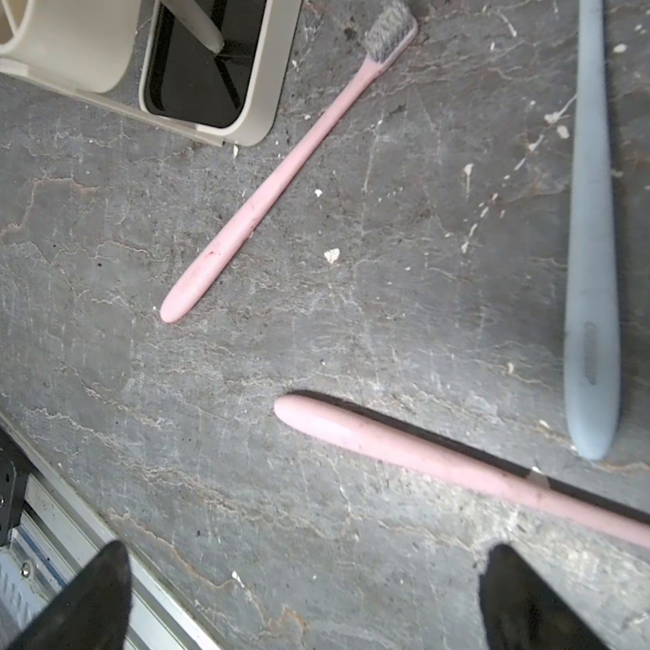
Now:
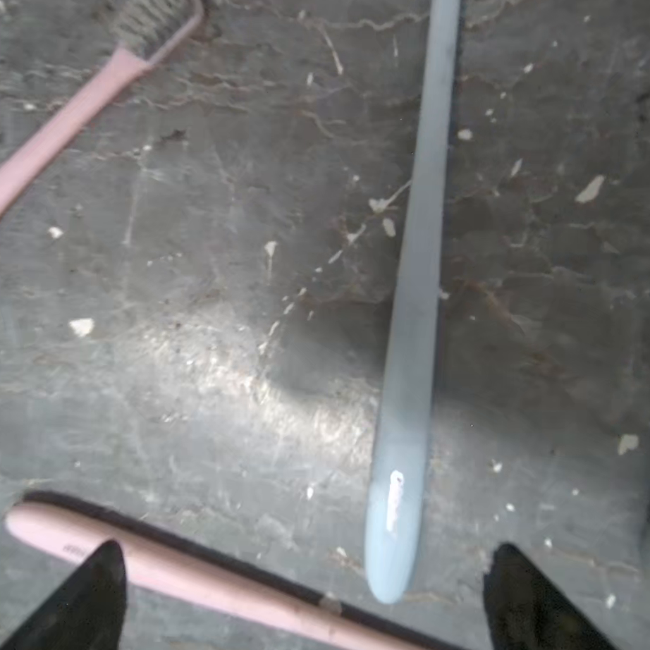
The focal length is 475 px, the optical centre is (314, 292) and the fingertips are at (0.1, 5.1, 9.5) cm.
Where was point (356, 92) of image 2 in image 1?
[528, 44]
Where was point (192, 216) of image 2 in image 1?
[410, 160]
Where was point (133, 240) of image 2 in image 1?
[369, 186]
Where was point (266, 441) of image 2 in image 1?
[470, 325]
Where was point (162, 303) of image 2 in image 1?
[388, 227]
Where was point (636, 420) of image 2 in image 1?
out of view
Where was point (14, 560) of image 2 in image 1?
[273, 451]
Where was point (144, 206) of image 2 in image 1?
[377, 161]
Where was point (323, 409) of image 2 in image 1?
[518, 290]
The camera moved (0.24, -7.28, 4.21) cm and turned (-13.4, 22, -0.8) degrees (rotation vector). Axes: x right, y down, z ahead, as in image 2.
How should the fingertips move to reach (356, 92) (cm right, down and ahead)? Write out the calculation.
In image 1: (528, 44)
Lens distortion: small
Corrected for the turn = (528, 44) rotated by (13.4, -22, 0.8) degrees = (353, -83)
Disparity in y = -83 − 92 = -175 px
Pixels from centre = -83 − 292 = -375 px
Depth = (focal length × move down − pixels from centre × move ahead) ÷ disparity = (475 × (-7.28) − (-375) × 4.21) ÷ (-175) = (-3458 − (-1578.75)) ÷ (-175) = -1879.25 ÷ (-175) = 10.7 cm
Right of the camera ≈ 1.0 cm
Down from the camera ≈ -4.2 cm
Offset = (right, down, depth) − fingertips = (1.0, -4.2, 10.7) − (0.1, 5.1, 9.5) = (0.9, -9.3, 1.2) cm
Between the fingers? no
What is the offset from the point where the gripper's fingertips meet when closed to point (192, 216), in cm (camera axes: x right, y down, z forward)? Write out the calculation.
In image 1: (410, 160)
Lens distortion: small
Corrected for the turn = (410, 160) rotated by (13.4, -22, 0.8) degrees = (228, 29)
Disparity in y = 29 − 216 = -187 px
Pixels from centre = 29 − 292 = -263 px
Depth = (focal length × move down − pixels from centre × move ahead) ÷ disparity = (475 × (-7.28) − (-263) × 4.21) ÷ (-187) = (-3458 − (-1107.23)) ÷ (-187) = -2350.77 ÷ (-187) = 12.6 cm
Right of the camera = (x − centre x) × depth ÷ focal length = (192 − 314) × 12.6 ÷ 475 = -3.2 cm
Down from the camera = (y − centre y) × depth ÷ focal length = (216 − 292) × 12.6 ÷ 475 = -2.0 cm
Offset = (right, down, depth) − fingertips = (-3.2, -2.0, 12.6) − (0.1, 5.1, 9.5) = (-3.3, -7.1, 3.1) cm
Between the fingers? no
